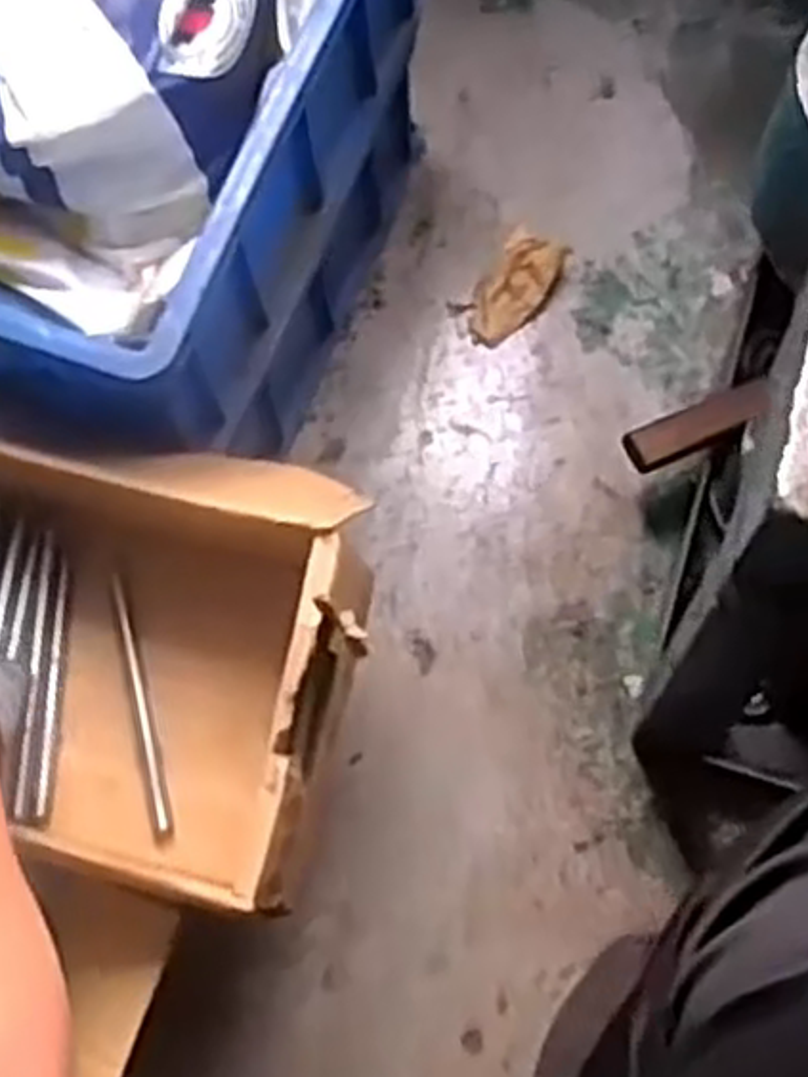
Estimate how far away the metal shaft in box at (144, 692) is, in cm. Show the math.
Edges: (118, 572), (165, 844)
Physical span ≈ 15.7 cm
Span in the image = √((165 - 118)² + (844 - 572)²) = 276 px
Focal length ≈ 1330 px
Distance from the camera = focal length · physical span / span in the image = 1330 · 15.7 / 276 = 75.7 cm
